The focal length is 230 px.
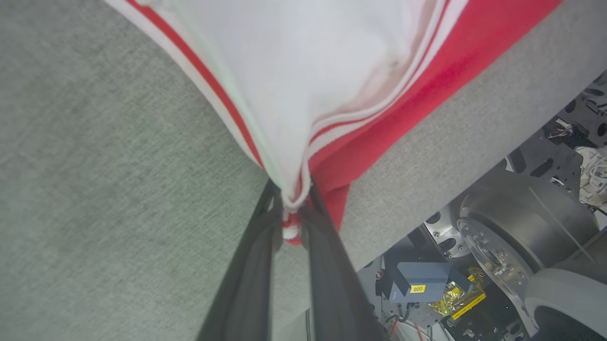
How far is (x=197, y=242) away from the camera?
0.391 feet

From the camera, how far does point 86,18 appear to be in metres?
0.080

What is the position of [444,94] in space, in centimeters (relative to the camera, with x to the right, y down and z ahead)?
(6.8, -3.3, 11.1)

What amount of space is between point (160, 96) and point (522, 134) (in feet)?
0.661

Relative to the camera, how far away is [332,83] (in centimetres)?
9.1

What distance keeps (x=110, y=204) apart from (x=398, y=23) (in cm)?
14.6

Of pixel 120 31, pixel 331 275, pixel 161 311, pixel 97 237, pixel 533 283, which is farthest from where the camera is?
pixel 533 283

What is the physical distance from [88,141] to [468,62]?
0.172 m

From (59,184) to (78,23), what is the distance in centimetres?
6.8

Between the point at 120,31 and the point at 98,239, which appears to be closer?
the point at 120,31

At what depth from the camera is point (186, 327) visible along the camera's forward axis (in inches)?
5.45

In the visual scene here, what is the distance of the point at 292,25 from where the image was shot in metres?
0.082

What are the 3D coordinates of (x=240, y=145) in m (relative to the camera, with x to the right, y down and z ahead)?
(-0.026, -0.007, 0.096)

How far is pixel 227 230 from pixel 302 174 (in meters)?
0.057

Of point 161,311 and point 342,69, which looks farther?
point 161,311

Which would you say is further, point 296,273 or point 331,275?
point 296,273

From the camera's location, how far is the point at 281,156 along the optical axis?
0.092 m

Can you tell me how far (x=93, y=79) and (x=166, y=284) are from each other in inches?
4.22

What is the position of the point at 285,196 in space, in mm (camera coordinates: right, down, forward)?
(-7, 13, 90)

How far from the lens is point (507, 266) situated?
0.329m

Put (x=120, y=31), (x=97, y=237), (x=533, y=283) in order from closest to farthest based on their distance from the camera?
(x=120, y=31) < (x=97, y=237) < (x=533, y=283)

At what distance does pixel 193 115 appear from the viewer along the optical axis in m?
0.097

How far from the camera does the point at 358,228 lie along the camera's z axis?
0.469 feet
